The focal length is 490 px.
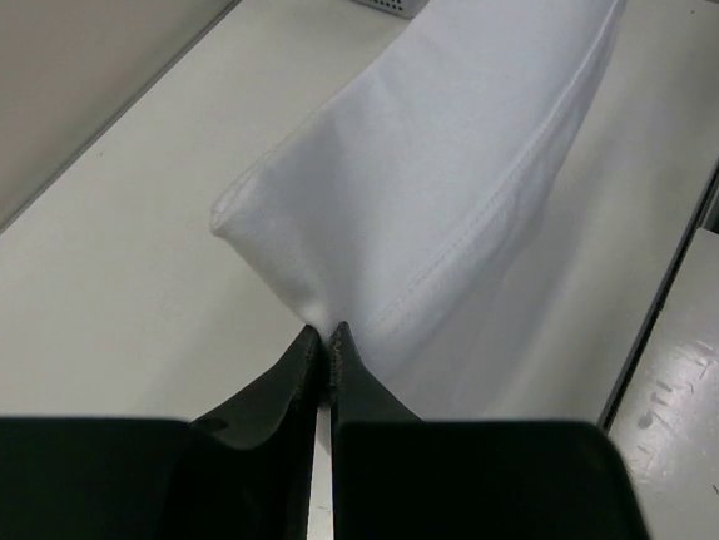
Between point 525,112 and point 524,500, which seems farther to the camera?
point 525,112

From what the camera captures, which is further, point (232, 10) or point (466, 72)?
point (232, 10)

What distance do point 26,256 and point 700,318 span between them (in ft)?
2.452

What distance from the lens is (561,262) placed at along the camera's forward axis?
20.32 inches

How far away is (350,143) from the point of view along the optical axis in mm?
160

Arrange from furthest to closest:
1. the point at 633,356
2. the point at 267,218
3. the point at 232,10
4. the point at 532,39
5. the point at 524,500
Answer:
the point at 232,10 → the point at 633,356 → the point at 532,39 → the point at 267,218 → the point at 524,500

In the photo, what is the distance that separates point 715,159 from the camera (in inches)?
21.85

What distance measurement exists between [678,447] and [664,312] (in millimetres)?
126

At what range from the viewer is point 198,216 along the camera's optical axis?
589mm

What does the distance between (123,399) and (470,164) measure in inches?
17.87

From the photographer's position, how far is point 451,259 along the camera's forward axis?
174mm

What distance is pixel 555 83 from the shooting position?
0.210 metres

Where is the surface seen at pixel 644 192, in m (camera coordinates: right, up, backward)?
(0.312, 0.085, -0.545)

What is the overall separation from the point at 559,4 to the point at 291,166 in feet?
0.546

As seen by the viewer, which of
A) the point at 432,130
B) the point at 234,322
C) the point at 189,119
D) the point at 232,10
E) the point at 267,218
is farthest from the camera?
the point at 232,10

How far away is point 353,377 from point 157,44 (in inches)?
30.28

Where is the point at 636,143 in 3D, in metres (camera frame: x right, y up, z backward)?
(0.321, 0.147, -0.575)

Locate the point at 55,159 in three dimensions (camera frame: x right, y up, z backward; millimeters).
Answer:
(-416, 151, -658)

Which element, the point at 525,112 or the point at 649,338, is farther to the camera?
the point at 649,338

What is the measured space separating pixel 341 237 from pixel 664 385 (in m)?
0.423

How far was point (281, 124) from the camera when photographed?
643 mm

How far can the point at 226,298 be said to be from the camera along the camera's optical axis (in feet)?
1.755

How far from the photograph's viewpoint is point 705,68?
2.024ft
